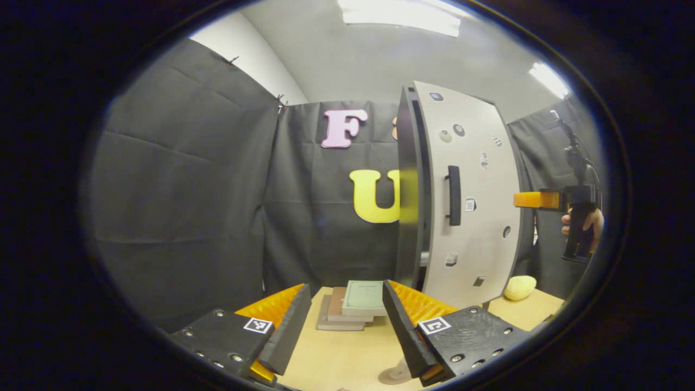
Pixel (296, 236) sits 1041 millimeters from the camera.
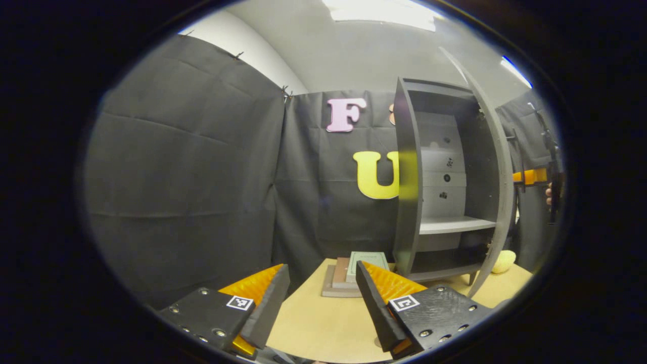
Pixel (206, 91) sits 606 millimeters from the camera.
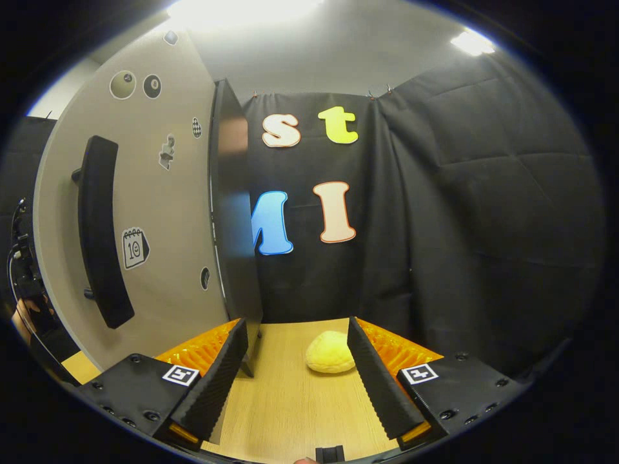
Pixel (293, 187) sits 837 millimeters from the camera.
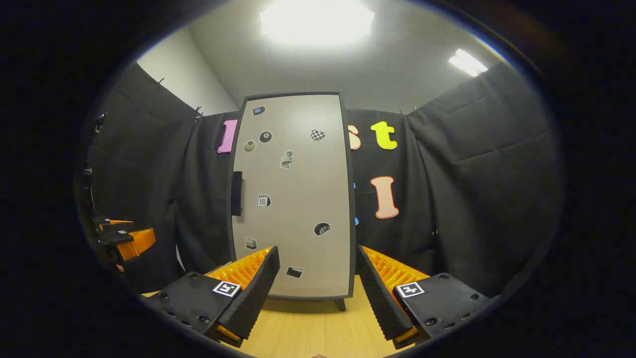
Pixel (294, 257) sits 415 millimeters from the camera.
